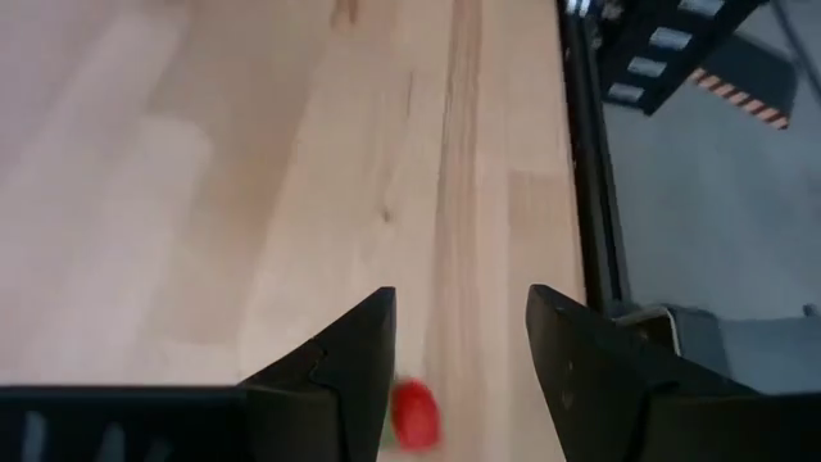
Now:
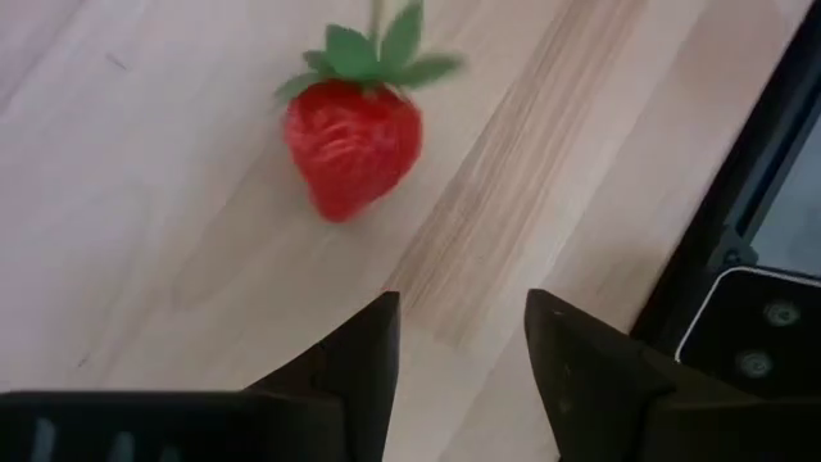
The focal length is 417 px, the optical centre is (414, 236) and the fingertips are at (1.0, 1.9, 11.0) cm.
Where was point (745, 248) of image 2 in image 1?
[628, 303]
